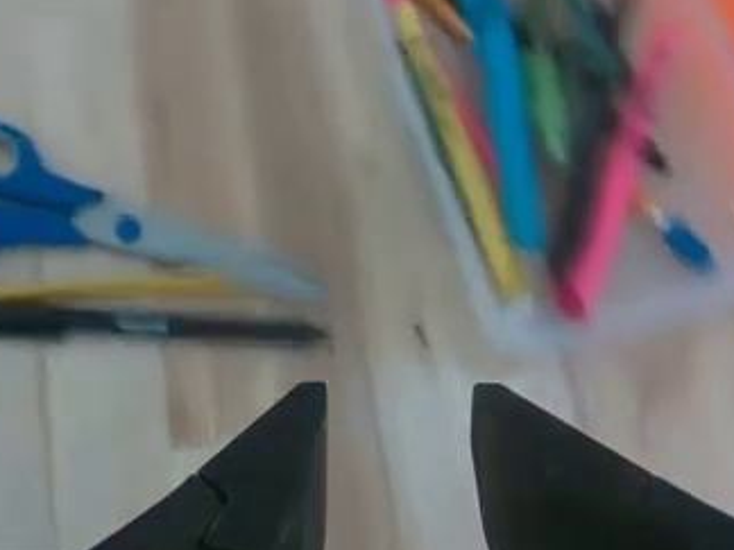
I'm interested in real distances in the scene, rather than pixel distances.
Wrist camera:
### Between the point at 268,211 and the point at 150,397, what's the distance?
Roughly 8.8 centimeters.

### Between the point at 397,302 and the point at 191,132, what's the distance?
Roughly 11.4 centimeters.

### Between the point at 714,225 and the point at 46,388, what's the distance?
Roughly 27.5 centimeters.

